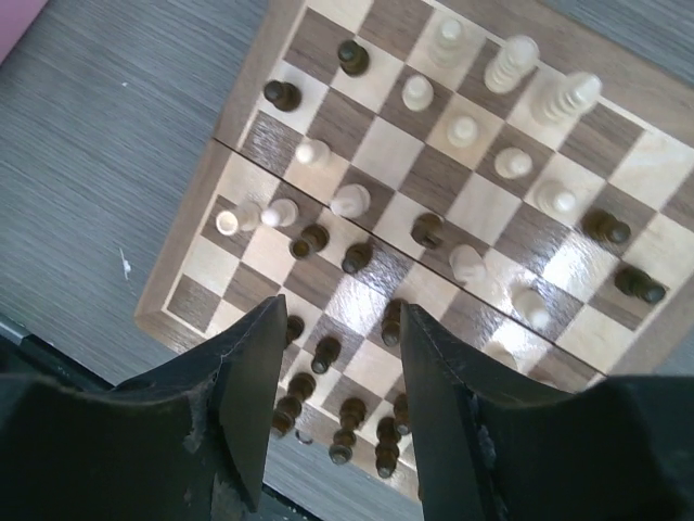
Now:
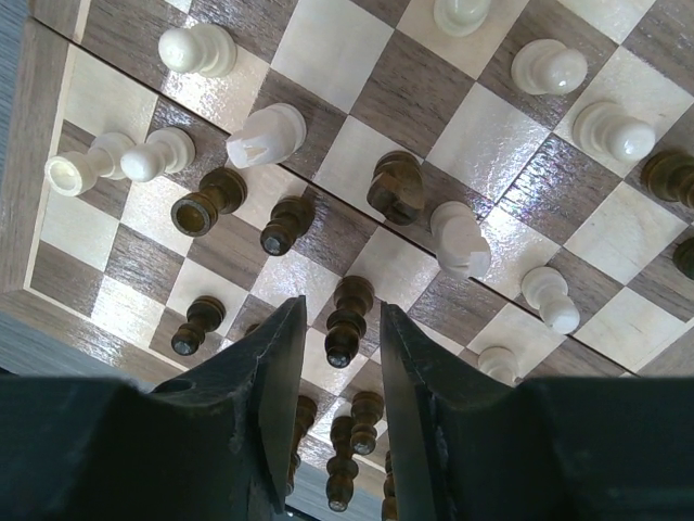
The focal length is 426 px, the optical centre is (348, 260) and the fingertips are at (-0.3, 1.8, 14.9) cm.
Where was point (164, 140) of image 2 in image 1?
[284, 204]
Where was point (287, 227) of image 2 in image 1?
[357, 257]
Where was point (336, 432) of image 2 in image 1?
[382, 433]
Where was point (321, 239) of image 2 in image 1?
[376, 271]
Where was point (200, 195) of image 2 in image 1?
[302, 239]
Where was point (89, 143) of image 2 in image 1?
[233, 208]
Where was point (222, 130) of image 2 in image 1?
[317, 201]
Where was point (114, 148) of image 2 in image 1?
[251, 210]
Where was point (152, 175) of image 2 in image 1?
[278, 223]
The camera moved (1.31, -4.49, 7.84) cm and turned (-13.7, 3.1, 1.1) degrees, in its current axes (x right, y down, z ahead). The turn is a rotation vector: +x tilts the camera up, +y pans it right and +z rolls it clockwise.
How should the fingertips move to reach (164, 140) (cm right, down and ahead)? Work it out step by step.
Same point in image 1: (284, 204)
Lens distortion: small
With the camera's turn undone = (284, 204) rotated by (13.7, -3.1, -1.1) degrees = (253, 95)
Parallax in x = 253 - 164 = 89 px
Pixels from centre = 253 - 348 = -95 px
Depth = (focal length · move right - pixels from centre · move ahead) / parallax = (426 · 1.31 - (-95) · 7.84) / 89 = (558.06 - (-744.8)) / 89 = 1302.86 / 89 = 14.6 cm
Right of the camera = (x - centre x) · depth / focal length = (164 - 348) · 14.6 / 426 = -6.3 cm
Down from the camera = (y - centre y) · depth / focal length = (140 - 260) · 14.6 / 426 = -4.1 cm
From the fingertips = (right, down, depth) - fingertips = (-6.3, -4.1, 14.6) - (-0.3, 1.8, 14.9) = (-6.0, -5.9, -0.3) cm
Is that point where the fingertips would close? no
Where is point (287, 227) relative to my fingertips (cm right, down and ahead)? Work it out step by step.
Same point in image 1: (357, 257)
Lens distortion: small
With the camera's turn undone = (357, 257) rotated by (13.7, -3.1, -1.1) degrees = (333, 153)
Parallax in y = 153 - 227 = -74 px
Pixels from centre = 153 - 260 = -107 px
Depth = (focal length · move down - pixels from centre · move ahead) / parallax = (426 · (-4.49) - (-107) · 7.84) / (-74) = (-1912.74 - (-838.88)) / (-74) = -1073.86 / (-74) = 14.5 cm
Right of the camera = (x - centre x) · depth / focal length = (287 - 348) · 14.5 / 426 = -2.1 cm
Down from the camera = (y - centre y) · depth / focal length = (227 - 260) · 14.5 / 426 = -1.1 cm
From the fingertips = (right, down, depth) - fingertips = (-2.1, -1.1, 14.5) - (-0.3, 1.8, 14.9) = (-1.8, -2.9, -0.4) cm
Is that point where the fingertips would close? no
